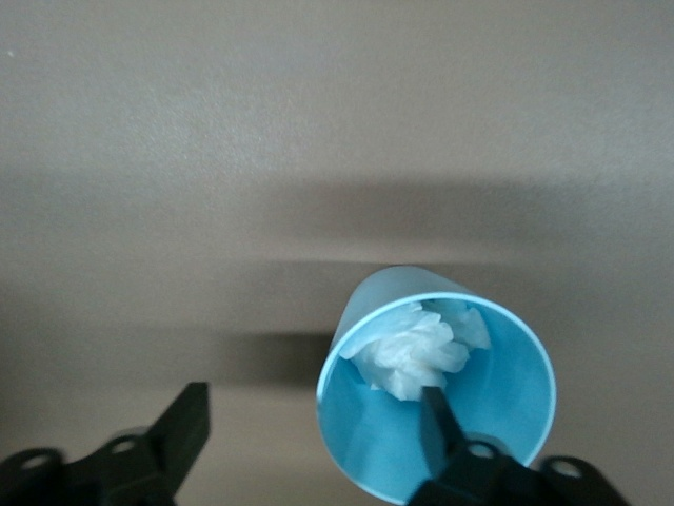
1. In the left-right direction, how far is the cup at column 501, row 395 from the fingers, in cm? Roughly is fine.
7 centimetres right, roughly.
